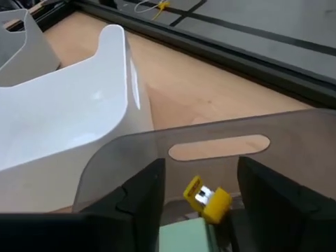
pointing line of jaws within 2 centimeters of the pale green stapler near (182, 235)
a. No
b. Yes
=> a
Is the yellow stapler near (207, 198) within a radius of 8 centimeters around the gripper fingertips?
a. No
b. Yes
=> b
